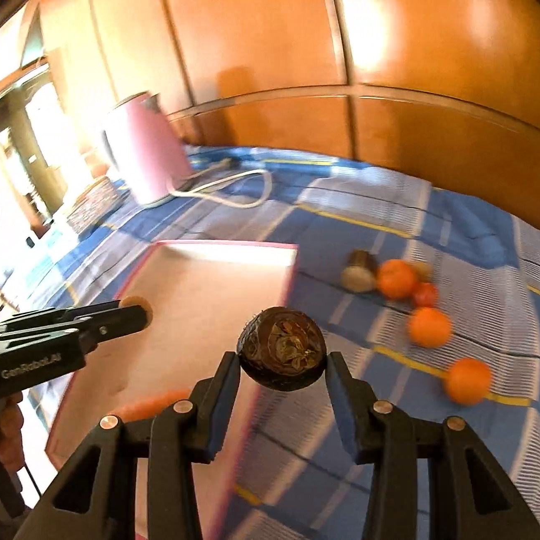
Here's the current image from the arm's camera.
Towing the cut brown fruit at (357, 272) and the dark brown round fruit at (282, 348) away from the lens together, is the cut brown fruit at (357, 272) the trailing one? no
Suppose a depth sensor read the dark brown round fruit at (282, 348) as exactly as far away as the cut brown fruit at (357, 272), and the reading for the cut brown fruit at (357, 272) was accurate. Was the reading for the dark brown round fruit at (282, 348) too high or too low? too high
Which of the red tomato at (425, 294) or the dark brown round fruit at (282, 348) could be slid right, as the camera sees it, without getting any closer to the other? the red tomato
If you walked around to the far side and faced the camera, would the dark brown round fruit at (282, 348) be on your right or left relative to the red tomato at (425, 294)? right
